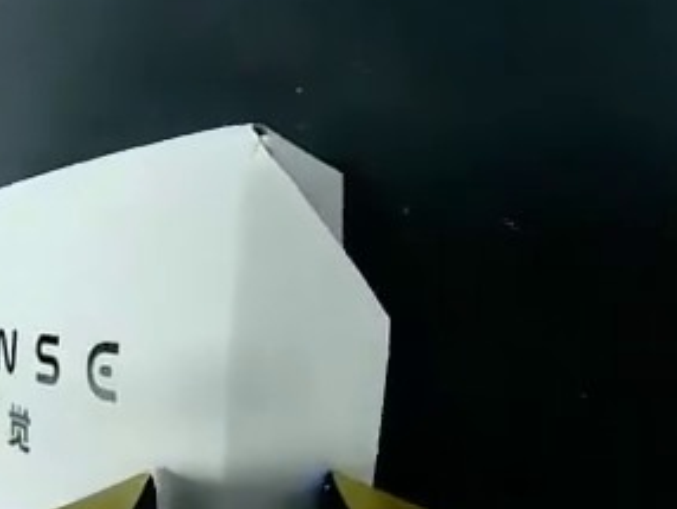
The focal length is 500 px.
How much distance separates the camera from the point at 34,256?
0.137 metres

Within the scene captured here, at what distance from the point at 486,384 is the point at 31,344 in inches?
5.29

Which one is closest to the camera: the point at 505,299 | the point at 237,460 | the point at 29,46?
the point at 237,460

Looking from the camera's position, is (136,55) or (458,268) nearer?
(458,268)

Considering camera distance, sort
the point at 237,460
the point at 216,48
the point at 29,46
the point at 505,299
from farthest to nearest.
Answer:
the point at 29,46, the point at 216,48, the point at 505,299, the point at 237,460

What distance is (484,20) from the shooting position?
0.128 meters

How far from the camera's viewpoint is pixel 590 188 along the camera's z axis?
114mm

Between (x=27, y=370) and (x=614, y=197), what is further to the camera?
(x=27, y=370)

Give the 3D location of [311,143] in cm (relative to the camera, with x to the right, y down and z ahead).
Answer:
(-0.7, -3.3, 14.7)

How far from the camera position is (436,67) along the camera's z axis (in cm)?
13.3

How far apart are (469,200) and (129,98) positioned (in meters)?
0.137

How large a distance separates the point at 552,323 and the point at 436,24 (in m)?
0.088

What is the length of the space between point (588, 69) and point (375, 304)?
87 mm

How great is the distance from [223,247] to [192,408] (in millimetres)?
36

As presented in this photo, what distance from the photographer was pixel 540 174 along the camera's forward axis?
12.0 cm

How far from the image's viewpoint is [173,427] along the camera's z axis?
0.104 metres

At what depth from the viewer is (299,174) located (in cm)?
12.2

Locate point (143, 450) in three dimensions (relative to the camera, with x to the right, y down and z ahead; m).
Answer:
(-0.047, 0.048, 0.108)

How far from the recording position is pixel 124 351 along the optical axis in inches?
4.53

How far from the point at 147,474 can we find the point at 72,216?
78 mm

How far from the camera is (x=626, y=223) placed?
0.110 metres

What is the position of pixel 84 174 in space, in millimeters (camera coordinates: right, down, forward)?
(-73, -25, 130)

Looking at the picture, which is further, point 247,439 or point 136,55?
point 136,55
